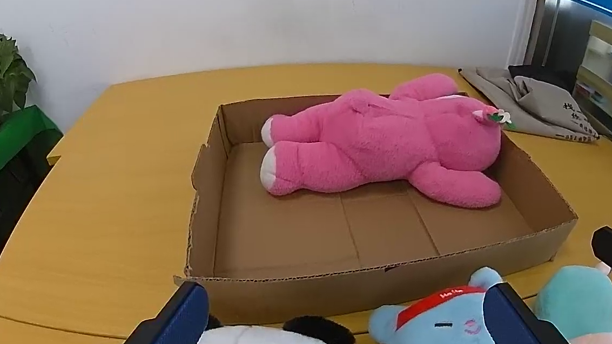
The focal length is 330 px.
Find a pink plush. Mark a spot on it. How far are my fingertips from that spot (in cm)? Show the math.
Where the fingertips would meet: pixel (345, 273), depth ≈ 13.1 cm
Pink plush: pixel (427, 135), depth ≈ 45.0 cm
Forward = object depth - fingertip depth = 45.0 - 13.1 = 31.9 cm
Right of the fingertips ≈ 11.4 cm
Down from the fingertips ≈ -10.8 cm
Distance = √(forward² + right² + down²) = √(31.9² + 11.4² + (-10.8)²) = 35.6 cm
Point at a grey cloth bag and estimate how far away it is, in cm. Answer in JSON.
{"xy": [541, 108], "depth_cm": 68.5}
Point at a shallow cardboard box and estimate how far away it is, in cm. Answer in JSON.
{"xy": [271, 259], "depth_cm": 37.2}
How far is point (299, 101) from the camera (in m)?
0.515
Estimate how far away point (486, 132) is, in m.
0.446
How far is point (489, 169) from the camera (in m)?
0.528
